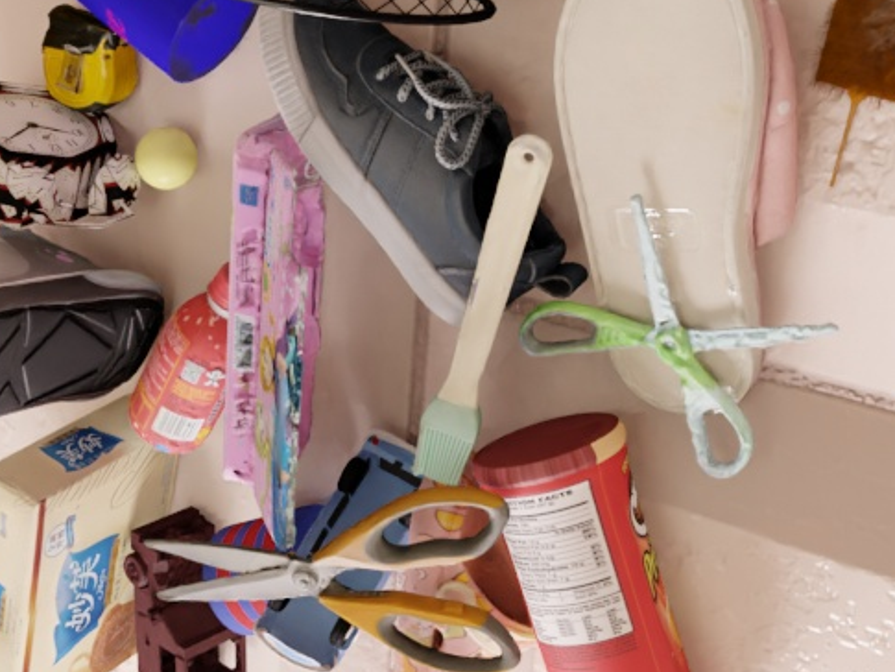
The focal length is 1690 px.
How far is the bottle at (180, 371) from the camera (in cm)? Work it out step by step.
Edge pixels: (211, 279), (197, 448)
Physical size across the line of sight ≈ 11.0 cm
Size in pixels = √((211 - 197)² + (448 - 279)²) = 170 px
Distance = focal length × physical size / size in pixels = 1690 × 11.0 / 170 = 109.4 cm
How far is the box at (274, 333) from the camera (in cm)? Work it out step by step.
Edge pixels: (282, 121), (263, 519)
Physical size across the line of sight ≈ 23.6 cm
Size in pixels = √((282 - 263)² + (519 - 121)²) = 398 px
Distance = focal length × physical size / size in pixels = 1690 × 23.6 / 398 = 100.2 cm
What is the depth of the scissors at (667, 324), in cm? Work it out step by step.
Edge pixels: (528, 312), (750, 460)
Physical size across the line of sight ≈ 13.8 cm
Size in pixels = √((750 - 528)² + (460 - 312)²) = 267 px
Distance = focal length × physical size / size in pixels = 1690 × 13.8 / 267 = 87.3 cm
